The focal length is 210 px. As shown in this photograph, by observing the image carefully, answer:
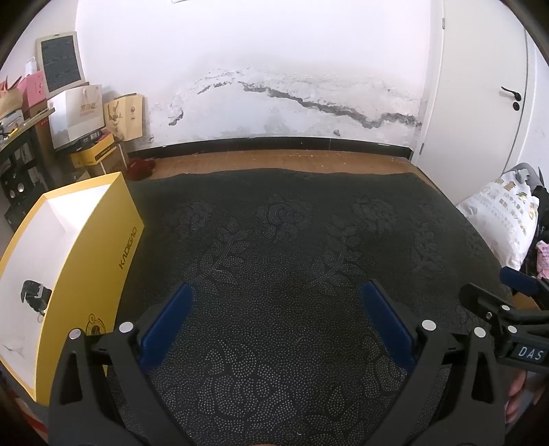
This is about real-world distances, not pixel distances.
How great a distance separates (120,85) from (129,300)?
1.70 meters

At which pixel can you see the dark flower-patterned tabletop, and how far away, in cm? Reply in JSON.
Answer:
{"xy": [285, 247], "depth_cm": 28.8}

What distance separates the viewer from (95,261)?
0.17 meters

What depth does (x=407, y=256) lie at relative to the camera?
275mm

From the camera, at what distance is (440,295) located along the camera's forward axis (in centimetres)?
22.0

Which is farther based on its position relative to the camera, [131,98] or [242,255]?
[131,98]

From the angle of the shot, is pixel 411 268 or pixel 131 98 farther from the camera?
pixel 131 98

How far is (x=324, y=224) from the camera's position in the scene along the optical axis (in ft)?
1.06

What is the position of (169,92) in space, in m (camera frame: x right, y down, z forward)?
(-0.747, -0.928, 1.157)

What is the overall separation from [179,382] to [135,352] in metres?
0.15

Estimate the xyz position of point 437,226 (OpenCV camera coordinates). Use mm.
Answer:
(323, 8, 326)

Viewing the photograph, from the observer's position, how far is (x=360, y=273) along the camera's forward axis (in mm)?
257

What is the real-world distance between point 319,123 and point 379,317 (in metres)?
1.59

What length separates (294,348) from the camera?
0.19 metres

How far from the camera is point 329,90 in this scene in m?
1.27

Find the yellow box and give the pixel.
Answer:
(69,268)

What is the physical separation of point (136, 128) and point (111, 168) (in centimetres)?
34.9

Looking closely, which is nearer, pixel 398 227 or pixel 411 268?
pixel 411 268

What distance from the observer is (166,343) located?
74 millimetres
